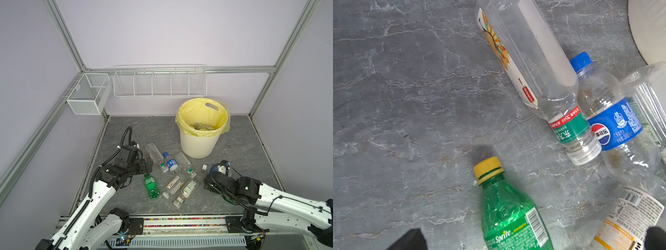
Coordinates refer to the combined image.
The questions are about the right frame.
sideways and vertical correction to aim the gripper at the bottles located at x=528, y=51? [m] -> right 0.001, up 0.040
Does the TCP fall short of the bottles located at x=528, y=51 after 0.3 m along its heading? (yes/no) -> No.
